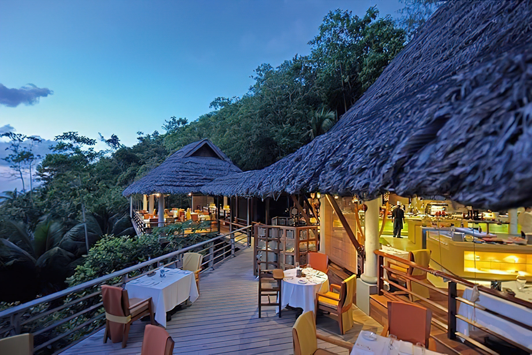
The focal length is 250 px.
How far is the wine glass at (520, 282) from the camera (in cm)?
434.4
